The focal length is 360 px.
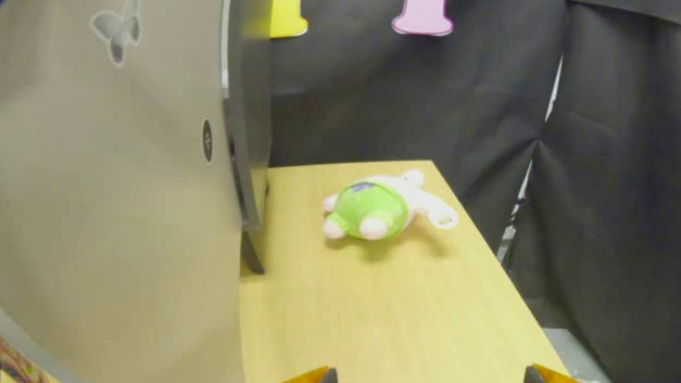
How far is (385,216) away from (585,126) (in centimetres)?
63.0

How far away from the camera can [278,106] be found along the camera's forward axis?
877mm

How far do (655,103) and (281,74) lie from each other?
89.4cm

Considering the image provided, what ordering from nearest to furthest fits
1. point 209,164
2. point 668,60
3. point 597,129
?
point 209,164, point 668,60, point 597,129

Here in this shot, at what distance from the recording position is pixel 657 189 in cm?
54.3

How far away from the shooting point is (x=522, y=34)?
0.763 m

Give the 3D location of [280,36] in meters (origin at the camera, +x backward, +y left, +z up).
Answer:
(-0.787, 0.172, 0.440)

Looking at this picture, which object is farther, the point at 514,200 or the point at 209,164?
the point at 514,200

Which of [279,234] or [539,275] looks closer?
[279,234]

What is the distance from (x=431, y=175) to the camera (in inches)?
33.04

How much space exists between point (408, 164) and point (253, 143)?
48.8cm

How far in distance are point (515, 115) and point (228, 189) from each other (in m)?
0.815

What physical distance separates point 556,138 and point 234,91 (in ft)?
2.793

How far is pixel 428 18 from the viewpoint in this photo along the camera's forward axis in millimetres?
773

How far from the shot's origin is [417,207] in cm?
55.4

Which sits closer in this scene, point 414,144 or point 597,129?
point 597,129

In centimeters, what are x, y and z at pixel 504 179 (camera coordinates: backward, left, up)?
(-98.0, -49.6, 5.3)

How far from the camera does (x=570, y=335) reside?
85.9 cm

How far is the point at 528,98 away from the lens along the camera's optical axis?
85.0cm

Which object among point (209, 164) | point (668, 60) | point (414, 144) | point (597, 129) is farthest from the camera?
point (414, 144)

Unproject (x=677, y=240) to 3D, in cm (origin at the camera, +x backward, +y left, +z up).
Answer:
(-49.5, -73.7, -9.3)

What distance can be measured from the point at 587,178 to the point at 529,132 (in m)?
0.235

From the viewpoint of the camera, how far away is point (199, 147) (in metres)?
0.304
